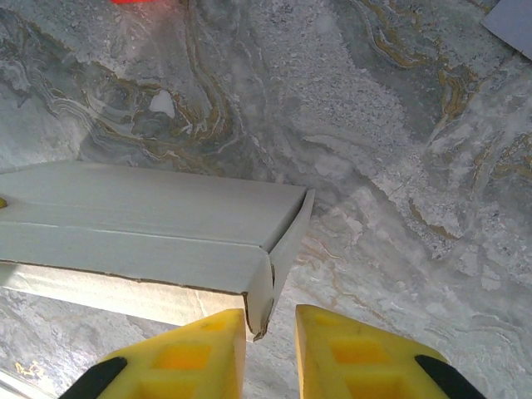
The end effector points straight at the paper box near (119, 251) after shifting 51 mm left and 10 mm up.
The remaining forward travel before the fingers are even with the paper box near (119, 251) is 22 mm.
